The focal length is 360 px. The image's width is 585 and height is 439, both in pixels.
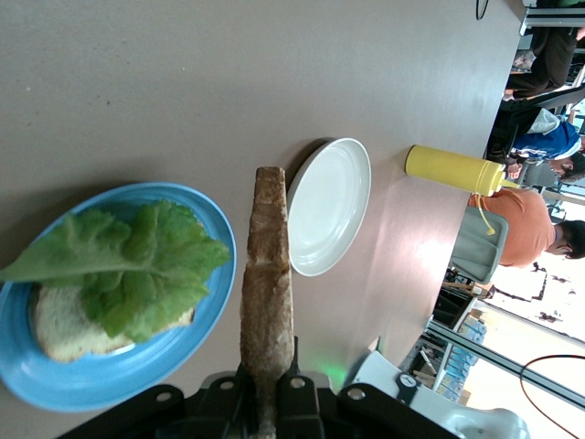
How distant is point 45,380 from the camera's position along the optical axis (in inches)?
10.35

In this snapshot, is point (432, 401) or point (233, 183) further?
point (432, 401)

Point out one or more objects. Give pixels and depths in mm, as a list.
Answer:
- bottom bread slice (57, 321): 253 mm
- lettuce leaf (128, 271): 267 mm

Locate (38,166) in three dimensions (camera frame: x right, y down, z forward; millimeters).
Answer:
(-168, -37, 230)

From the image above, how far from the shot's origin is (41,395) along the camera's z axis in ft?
0.847

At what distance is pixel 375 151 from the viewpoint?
1.986 feet

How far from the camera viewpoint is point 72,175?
24.7 cm

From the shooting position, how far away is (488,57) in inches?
38.25

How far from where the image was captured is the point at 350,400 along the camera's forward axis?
0.106 metres

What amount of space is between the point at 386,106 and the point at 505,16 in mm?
698

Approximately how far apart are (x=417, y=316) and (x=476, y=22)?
38.63 inches

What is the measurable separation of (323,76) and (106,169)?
0.914 ft

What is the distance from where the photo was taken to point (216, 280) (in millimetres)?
378

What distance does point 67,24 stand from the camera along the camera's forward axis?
0.218 m

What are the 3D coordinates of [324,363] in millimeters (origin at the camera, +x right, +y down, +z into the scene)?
(62, 292, 736)

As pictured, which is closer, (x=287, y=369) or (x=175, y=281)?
(x=287, y=369)

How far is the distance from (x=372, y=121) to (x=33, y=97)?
0.455 metres

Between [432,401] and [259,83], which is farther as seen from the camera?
[432,401]
